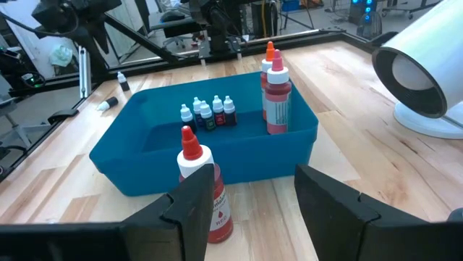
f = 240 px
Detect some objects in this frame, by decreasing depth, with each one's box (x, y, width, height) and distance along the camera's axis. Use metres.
1. black computer tower: [251, 2, 27, 36]; 1.660 m
2. small dropper bottle: [117, 72, 13, 19]; 0.605 m
3. office chair: [0, 96, 50, 52]; 0.546 m
4. small dropper bottle: [224, 96, 13, 29]; 0.380 m
5. red bottle: [213, 95, 12, 30]; 0.375 m
6. small dropper bottle: [193, 97, 12, 30]; 0.370 m
7. small dropper bottle: [200, 101, 16, 29]; 0.368 m
8. small dropper bottle: [180, 104, 17, 29]; 0.367 m
9. blue plastic bin: [90, 72, 228, 124]; 0.357 m
10. red bottle: [260, 41, 15, 79]; 0.331 m
11. red bottle: [266, 49, 26, 85]; 0.301 m
12. white desk lamp: [373, 0, 90, 139]; 0.241 m
13. red bottle: [177, 125, 57, 118]; 0.176 m

